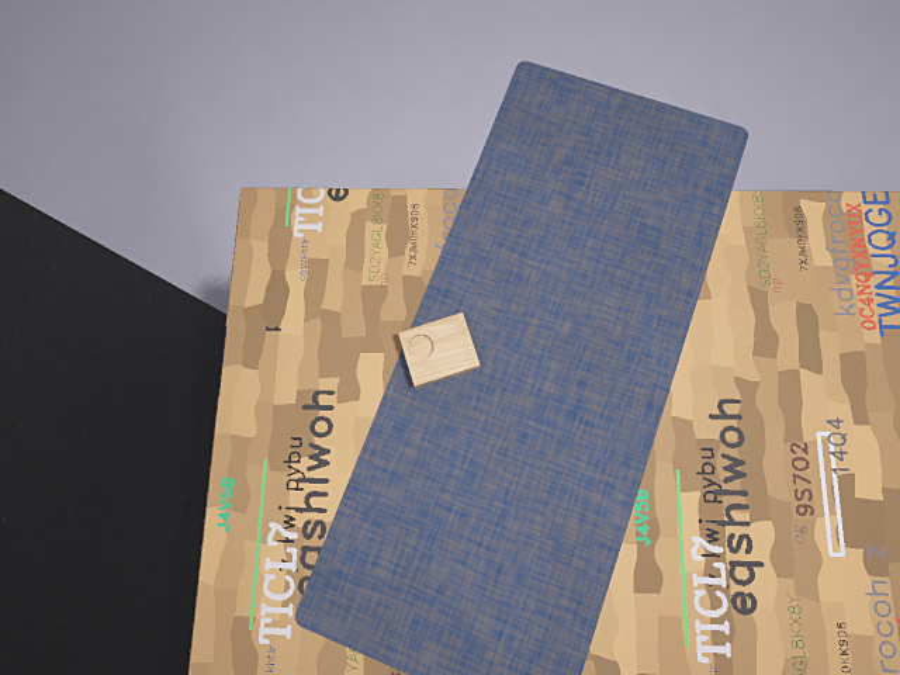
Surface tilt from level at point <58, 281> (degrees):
90
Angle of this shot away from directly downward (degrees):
12
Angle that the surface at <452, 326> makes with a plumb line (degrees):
90
